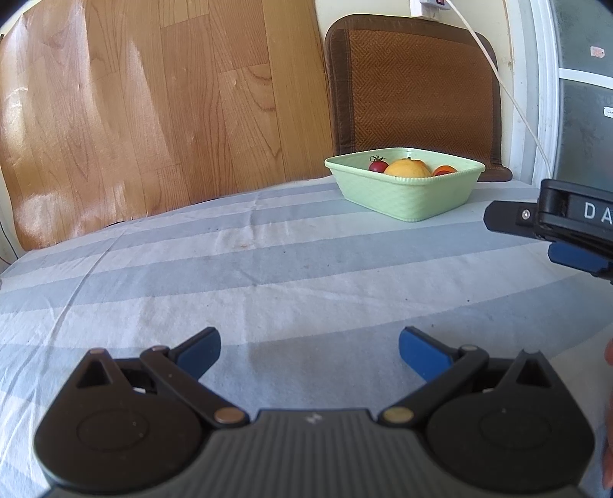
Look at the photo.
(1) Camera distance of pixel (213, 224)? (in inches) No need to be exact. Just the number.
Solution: 14
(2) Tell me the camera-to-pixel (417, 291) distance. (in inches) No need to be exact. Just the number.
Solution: 8
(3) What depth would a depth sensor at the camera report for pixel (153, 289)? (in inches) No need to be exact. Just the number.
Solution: 9
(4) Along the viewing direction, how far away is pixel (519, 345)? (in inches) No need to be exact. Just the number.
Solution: 6
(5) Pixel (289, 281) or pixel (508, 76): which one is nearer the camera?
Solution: pixel (289, 281)
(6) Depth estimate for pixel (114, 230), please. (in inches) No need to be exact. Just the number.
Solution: 16
